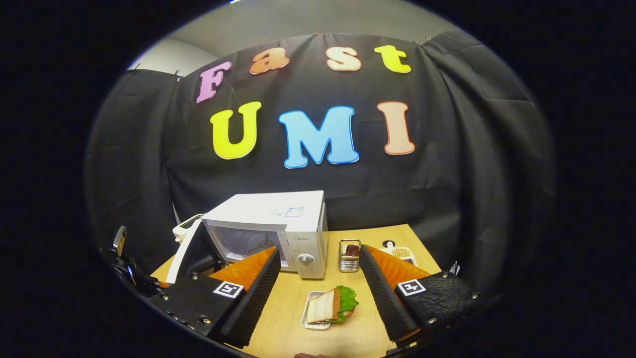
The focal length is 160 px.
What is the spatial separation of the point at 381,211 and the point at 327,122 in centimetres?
53.3

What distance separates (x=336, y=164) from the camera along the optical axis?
0.683 m

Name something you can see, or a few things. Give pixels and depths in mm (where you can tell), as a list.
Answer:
- metal basket [349, 256]: 446 mm
- sandwich [331, 305]
- small white tray [316, 325]

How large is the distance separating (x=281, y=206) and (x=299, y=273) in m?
0.252

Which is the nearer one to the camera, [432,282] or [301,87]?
[432,282]

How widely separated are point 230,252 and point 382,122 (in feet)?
2.984

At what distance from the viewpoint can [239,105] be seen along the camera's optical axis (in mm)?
628

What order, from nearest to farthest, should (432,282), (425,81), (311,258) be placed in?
(432,282) < (311,258) < (425,81)

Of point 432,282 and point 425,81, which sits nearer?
point 432,282

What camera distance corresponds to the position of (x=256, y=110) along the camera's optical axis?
2.082ft

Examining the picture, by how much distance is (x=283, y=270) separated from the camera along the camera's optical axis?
1.502ft

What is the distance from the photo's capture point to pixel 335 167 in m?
0.686

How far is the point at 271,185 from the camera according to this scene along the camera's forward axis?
0.707 meters

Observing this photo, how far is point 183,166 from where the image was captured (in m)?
0.675

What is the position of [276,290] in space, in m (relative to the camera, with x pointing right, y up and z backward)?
(-0.135, -0.390, -0.379)

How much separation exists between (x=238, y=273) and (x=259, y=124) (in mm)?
715

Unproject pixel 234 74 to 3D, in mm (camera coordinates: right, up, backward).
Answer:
(-472, 682, -585)

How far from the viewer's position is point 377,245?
0.572m
